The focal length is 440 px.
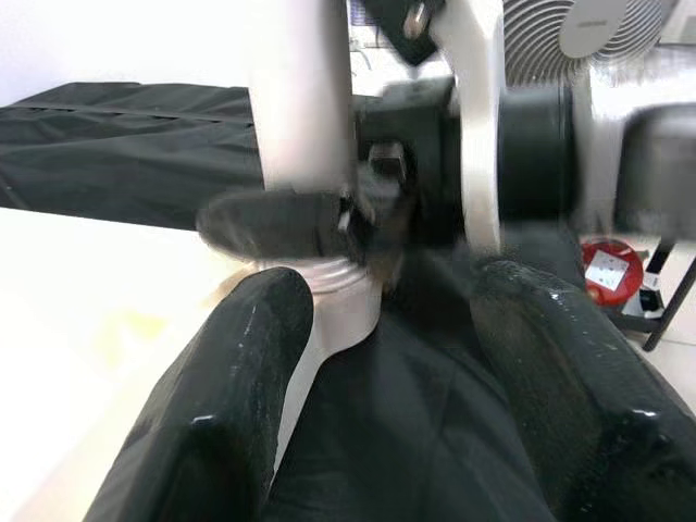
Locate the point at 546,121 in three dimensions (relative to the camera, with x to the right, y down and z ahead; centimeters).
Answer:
(5.6, -4.0, 12.8)

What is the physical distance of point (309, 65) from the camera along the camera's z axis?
0.509 ft

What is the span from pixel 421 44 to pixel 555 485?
11.8 centimetres

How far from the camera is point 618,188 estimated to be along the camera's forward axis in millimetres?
124

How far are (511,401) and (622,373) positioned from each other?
28mm

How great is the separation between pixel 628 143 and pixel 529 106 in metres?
0.029

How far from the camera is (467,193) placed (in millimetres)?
136

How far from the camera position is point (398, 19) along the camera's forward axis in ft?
0.425

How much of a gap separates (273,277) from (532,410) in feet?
0.177

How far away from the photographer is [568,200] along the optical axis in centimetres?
13.5

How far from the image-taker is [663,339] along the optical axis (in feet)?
3.193

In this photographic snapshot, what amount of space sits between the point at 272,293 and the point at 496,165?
0.274ft

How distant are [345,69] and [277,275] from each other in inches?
3.78

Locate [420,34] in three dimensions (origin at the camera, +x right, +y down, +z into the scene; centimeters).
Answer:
(2.0, -6.6, 12.9)

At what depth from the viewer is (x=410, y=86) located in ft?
0.523

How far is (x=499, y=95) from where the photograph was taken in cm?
13.1

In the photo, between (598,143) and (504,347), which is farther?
(598,143)

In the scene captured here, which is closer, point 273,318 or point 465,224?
point 273,318

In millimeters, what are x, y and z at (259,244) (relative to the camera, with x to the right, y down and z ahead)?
(-31, -6, 153)

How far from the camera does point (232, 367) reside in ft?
0.204
